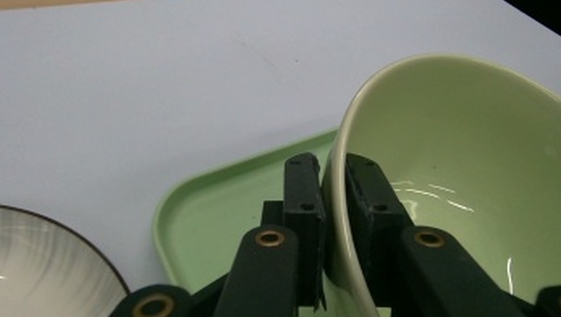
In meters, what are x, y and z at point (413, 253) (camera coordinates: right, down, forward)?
(0.025, 0.018, 0.065)

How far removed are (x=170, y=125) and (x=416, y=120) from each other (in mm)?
163

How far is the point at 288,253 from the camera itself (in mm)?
67

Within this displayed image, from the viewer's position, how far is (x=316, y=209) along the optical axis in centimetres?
7.9

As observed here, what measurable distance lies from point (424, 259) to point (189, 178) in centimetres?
16.2

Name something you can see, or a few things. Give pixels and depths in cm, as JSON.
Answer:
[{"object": "bowl", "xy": [484, 188], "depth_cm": 17.4}]

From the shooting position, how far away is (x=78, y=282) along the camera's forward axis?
0.153 metres

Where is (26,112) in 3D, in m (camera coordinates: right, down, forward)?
(-0.165, -0.030, 0.234)

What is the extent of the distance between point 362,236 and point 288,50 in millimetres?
279

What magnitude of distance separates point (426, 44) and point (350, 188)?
360 mm

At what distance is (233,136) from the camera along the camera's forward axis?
9.83 inches

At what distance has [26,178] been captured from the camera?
7.98 inches

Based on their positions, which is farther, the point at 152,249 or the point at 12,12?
the point at 12,12

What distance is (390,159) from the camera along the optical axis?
17.2 cm

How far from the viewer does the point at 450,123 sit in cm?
16.9

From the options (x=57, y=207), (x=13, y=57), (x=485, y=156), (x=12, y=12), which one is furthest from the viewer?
(x=12, y=12)

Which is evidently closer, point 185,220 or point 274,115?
point 185,220

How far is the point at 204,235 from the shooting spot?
19.6 cm
